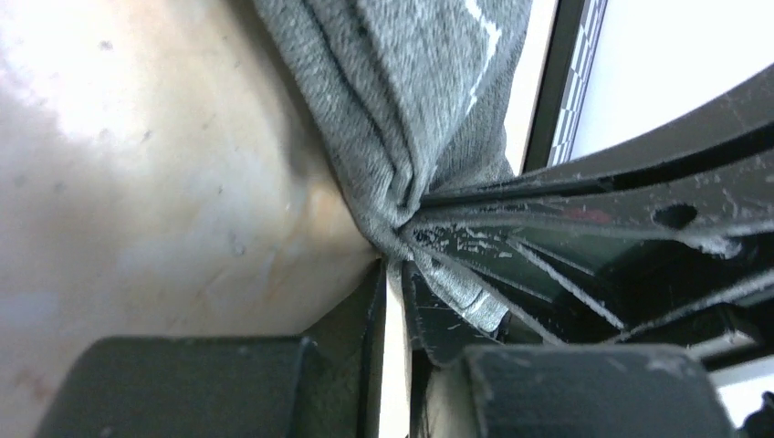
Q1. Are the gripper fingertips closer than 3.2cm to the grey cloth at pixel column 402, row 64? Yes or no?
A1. No.

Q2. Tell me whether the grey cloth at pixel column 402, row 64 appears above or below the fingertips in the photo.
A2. Above.

